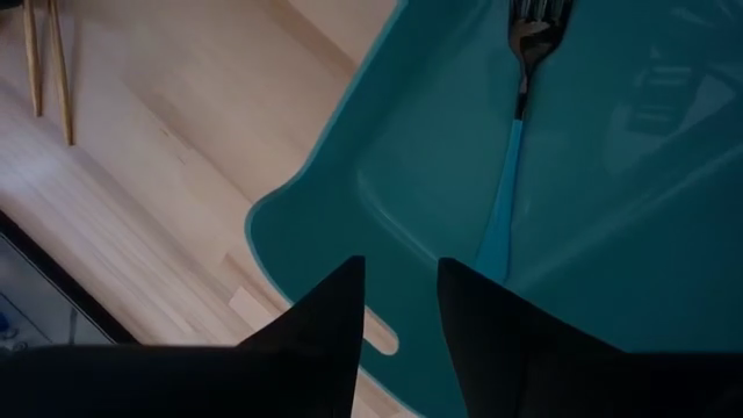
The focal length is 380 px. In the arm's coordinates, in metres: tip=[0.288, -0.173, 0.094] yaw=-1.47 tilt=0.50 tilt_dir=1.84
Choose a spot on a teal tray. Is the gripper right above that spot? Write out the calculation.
Teal tray: at (628, 243)
Where the gripper would land: (490, 177)
Gap right in the image ≈ 0.065 m
Gap up in the image ≈ -0.020 m
Image right, in the arm's axes = (cos(yaw), sin(yaw)) = (cos(-1.47), sin(-1.47)) = (0.101, -0.995)
Image up, in the arm's axes = (-sin(yaw), cos(yaw)) = (0.995, 0.101)
Move = gap right × image right + gap up × image up = 0.065 × (0.101, -0.995) + (-0.020) × (0.995, 0.101) = (-0.013, -0.067) m
New position = tip + move = (0.288, -0.173) + (-0.013, -0.067) = (0.275, -0.240) m
Distance to move = √((-0.013)² + (-0.067)²) = 0.068 m
Lined up (within 0.02 m)? 0.068 ≥ 0.02, so no
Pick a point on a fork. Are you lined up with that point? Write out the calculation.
Fork: at (538, 16)
Where the gripper would land: (490, 177)
Gap right in the image ≈ 0.012 m
Gap up in the image ≈ 0.072 m
Image right, in the arm's axes = (cos(yaw), sin(yaw)) = (cos(-1.47), sin(-1.47)) = (0.101, -0.995)
Image up, in the arm's axes = (-sin(yaw), cos(yaw)) = (0.995, 0.101)
Move = gap right × image right + gap up × image up = 0.012 × (0.101, -0.995) + 0.072 × (0.995, 0.101) = (0.073, -0.005) m
New position = tip + move = (0.288, -0.173) + (0.073, -0.005) = (0.361, -0.178) m
Distance to move = √(0.073² + (-0.005)²) = 0.073 m
Lined up (within 0.02 m)? 0.073 ≥ 0.02, so no
